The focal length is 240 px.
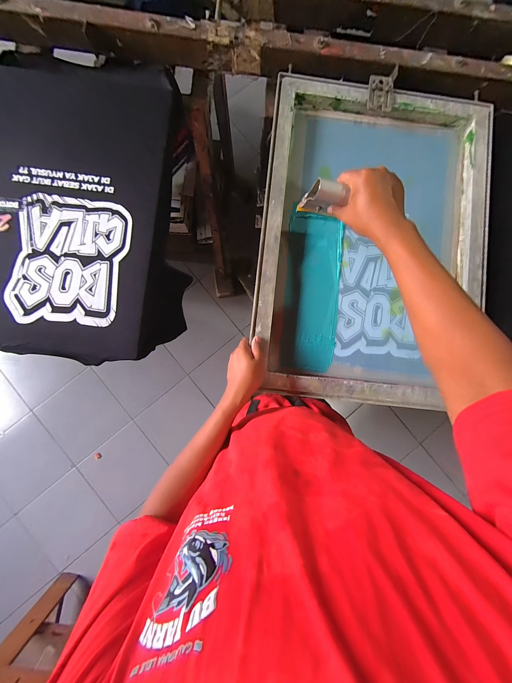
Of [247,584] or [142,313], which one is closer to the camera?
[247,584]

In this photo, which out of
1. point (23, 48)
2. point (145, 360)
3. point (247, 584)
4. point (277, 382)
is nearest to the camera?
point (247, 584)

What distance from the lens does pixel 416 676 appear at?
0.123m

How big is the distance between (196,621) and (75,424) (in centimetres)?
165.3

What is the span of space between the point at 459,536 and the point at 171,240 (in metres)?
1.249

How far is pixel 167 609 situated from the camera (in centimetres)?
18.4

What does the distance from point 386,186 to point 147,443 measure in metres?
1.578

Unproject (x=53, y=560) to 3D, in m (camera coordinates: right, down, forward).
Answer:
(-1.093, 1.180, 1.268)

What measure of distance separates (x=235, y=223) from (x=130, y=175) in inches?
34.22

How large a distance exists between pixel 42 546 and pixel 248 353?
177.9 cm

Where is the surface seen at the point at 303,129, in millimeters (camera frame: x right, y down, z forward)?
(103, -464, 516)

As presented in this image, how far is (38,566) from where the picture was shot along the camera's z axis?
49.52 inches

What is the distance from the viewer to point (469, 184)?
1.670ft

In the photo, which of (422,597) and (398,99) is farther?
(398,99)

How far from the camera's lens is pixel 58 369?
4.473 feet

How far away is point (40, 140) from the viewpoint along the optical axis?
0.510m

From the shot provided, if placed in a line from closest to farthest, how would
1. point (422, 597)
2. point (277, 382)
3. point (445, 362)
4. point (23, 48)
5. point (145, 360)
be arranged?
point (422, 597) < point (445, 362) < point (277, 382) < point (23, 48) < point (145, 360)

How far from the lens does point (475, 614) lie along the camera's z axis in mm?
139

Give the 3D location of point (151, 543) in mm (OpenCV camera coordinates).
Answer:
(-125, 240, 280)

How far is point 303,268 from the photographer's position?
50.6 cm

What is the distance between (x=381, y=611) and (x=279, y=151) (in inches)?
26.06

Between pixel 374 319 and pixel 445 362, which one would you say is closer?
pixel 445 362

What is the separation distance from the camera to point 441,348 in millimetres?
287
